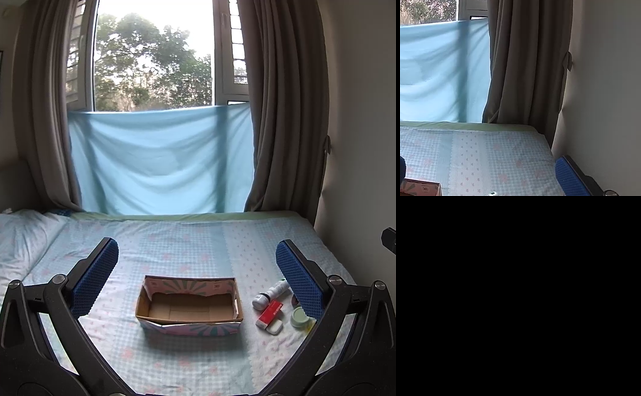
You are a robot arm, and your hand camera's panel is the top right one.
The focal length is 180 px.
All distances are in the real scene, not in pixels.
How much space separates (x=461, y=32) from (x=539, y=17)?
50.4 cm

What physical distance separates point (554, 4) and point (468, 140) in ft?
3.01

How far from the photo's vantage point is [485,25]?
1.07m

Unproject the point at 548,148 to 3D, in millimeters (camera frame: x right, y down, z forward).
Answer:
(174, 285, 999)

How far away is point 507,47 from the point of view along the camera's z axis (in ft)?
3.06

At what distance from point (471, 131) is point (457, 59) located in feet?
1.60

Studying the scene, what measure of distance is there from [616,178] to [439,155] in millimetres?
821

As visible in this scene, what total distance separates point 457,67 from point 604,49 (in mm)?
902

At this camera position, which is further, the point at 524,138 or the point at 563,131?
the point at 563,131

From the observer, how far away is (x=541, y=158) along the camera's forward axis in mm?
877

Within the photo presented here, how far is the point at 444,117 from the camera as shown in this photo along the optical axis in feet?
4.04

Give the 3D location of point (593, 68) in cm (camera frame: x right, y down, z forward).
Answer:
(37.8, -14.7, 84.0)

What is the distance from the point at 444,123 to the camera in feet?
3.31

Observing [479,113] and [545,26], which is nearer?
[545,26]

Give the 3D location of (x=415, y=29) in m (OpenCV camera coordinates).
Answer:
(-0.661, -0.472, 0.950)

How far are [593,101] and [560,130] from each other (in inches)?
14.87

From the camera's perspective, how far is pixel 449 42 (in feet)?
3.42

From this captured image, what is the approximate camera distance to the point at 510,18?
0.88m

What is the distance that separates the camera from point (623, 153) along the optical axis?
596mm

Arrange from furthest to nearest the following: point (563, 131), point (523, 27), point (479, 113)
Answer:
point (479, 113), point (563, 131), point (523, 27)

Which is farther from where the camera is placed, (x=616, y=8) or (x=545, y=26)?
(x=545, y=26)

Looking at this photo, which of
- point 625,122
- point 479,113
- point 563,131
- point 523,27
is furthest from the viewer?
point 479,113

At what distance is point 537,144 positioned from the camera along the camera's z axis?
38.64 inches
